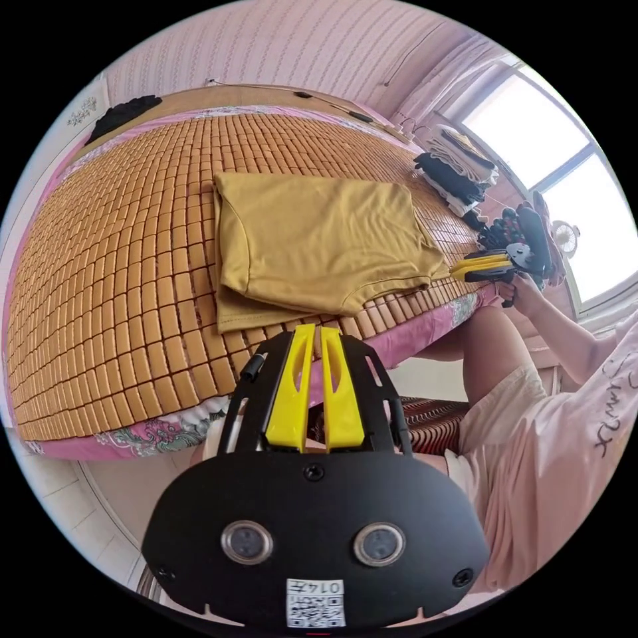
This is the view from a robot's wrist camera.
Q: Distance of pixel (215,335) from the lens? [metres] No need to be exact.
A: 0.19
Q: How far do you reckon pixel (270,197) is from pixel (456,412)? [metres] No need to be exact.
A: 0.58
Q: Say how far pixel (215,335) is from pixel (432,353). [metres] No need to be exact.
A: 0.69
